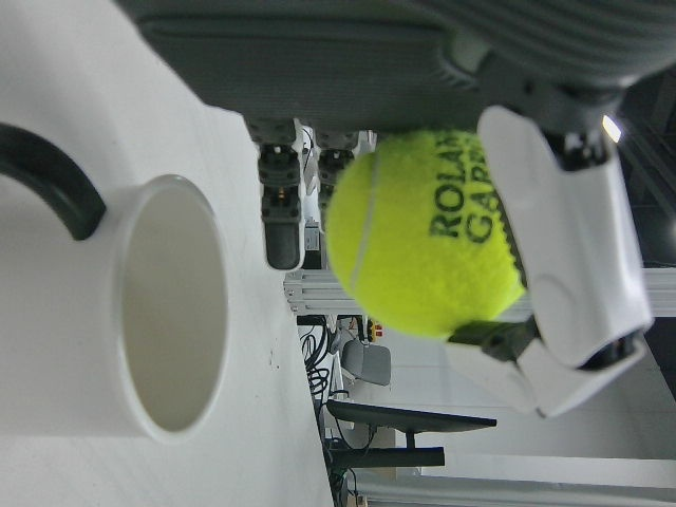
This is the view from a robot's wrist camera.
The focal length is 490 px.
From the camera's point of view, is point (183,168) more than 200 millimetres away? Yes or no?

Yes

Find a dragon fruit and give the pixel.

Not in this picture

